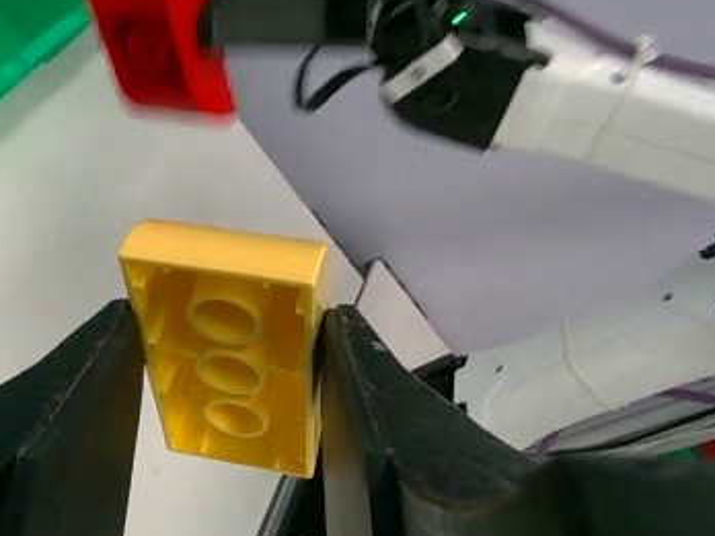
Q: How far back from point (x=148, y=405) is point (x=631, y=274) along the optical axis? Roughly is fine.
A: Approximately 12 inches.
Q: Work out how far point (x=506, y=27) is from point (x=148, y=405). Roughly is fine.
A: Approximately 13 inches.
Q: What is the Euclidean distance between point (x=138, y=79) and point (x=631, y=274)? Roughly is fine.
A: Approximately 28 inches.
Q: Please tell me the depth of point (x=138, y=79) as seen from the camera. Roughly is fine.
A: Approximately 9 inches.
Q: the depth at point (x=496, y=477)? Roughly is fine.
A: Approximately 3 inches.
